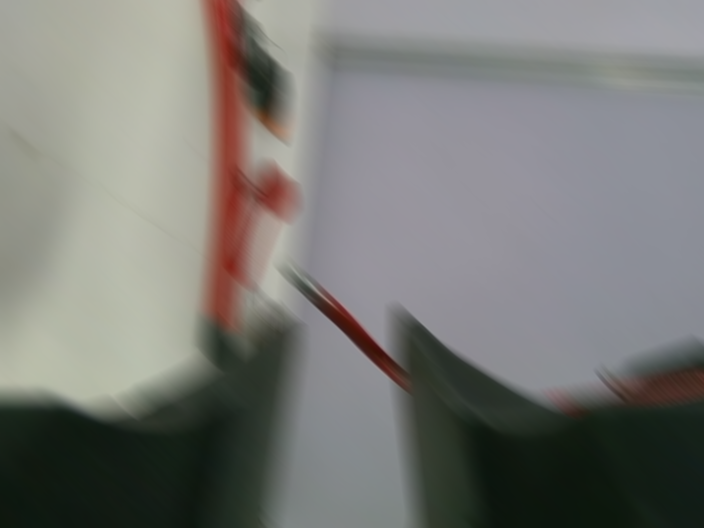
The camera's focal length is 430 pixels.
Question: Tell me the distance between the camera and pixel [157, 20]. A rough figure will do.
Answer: 204 mm

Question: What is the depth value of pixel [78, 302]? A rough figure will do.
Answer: 167 mm

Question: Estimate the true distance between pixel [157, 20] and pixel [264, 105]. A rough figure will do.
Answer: 148 mm

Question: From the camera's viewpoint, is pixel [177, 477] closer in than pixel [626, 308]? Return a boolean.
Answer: True

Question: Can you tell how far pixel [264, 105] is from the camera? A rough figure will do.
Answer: 350 mm

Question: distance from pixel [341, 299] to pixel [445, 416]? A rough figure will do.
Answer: 586 mm

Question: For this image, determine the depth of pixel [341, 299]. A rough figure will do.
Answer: 662 mm

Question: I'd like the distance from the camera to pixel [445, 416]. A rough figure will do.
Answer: 78 mm

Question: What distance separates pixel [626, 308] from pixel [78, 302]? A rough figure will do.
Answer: 710 mm

